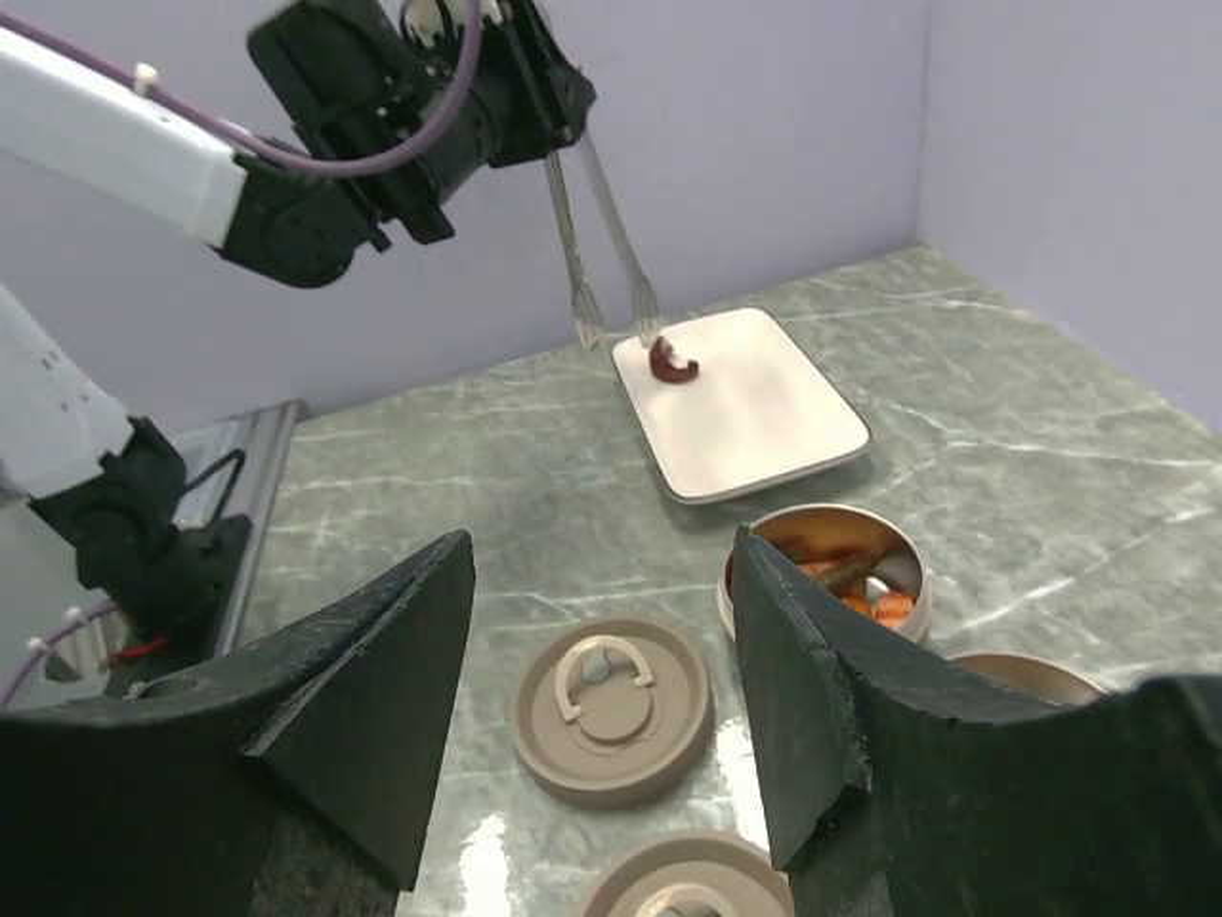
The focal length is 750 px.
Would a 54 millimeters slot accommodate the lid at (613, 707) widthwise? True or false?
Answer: false
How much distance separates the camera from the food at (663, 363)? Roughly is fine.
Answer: 684 millimeters
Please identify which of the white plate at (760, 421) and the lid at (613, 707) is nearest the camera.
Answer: the lid
